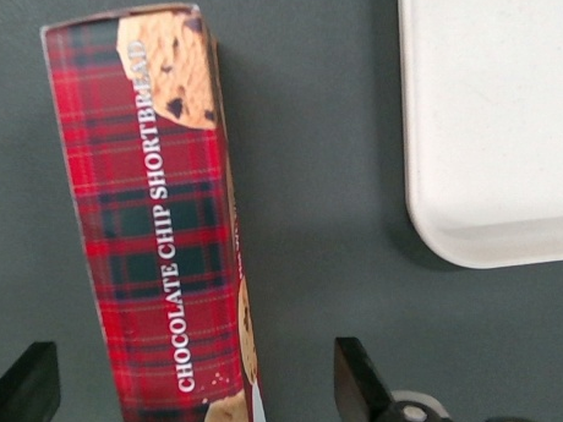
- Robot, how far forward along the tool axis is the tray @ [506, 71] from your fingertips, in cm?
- I'd say 5.4 cm.
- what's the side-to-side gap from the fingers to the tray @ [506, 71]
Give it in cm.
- Approximately 13.2 cm to the right.
